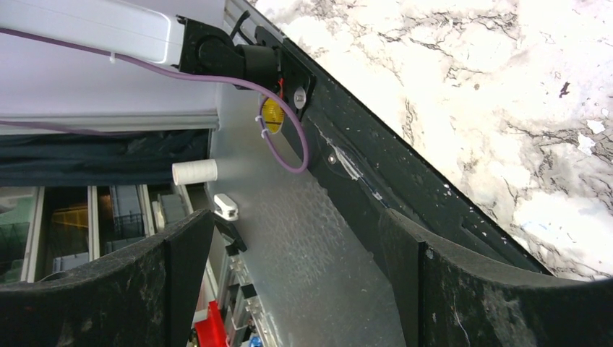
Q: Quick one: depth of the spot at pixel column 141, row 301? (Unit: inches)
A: 3.3
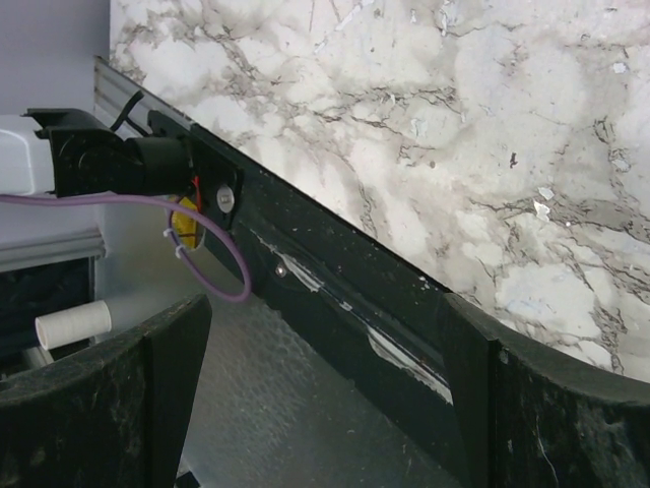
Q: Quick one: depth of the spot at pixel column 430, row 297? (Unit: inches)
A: 12.0
